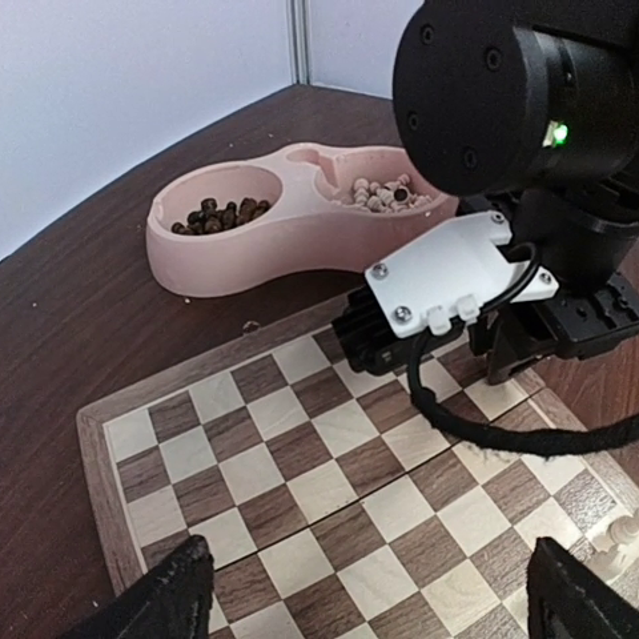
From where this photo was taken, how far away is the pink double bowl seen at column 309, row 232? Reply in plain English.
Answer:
Somewhere near 14 inches.
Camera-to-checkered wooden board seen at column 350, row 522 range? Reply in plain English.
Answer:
The checkered wooden board seen at column 350, row 522 sits about 9 inches away.
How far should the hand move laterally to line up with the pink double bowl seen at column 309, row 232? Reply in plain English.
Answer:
Just about 2 inches to the left.
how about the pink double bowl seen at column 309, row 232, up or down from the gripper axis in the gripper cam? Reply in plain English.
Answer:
Head up to aim at the pink double bowl seen at column 309, row 232.
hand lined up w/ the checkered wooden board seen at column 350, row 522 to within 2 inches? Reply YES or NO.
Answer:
NO
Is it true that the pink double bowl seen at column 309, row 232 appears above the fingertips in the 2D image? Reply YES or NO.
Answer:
YES.
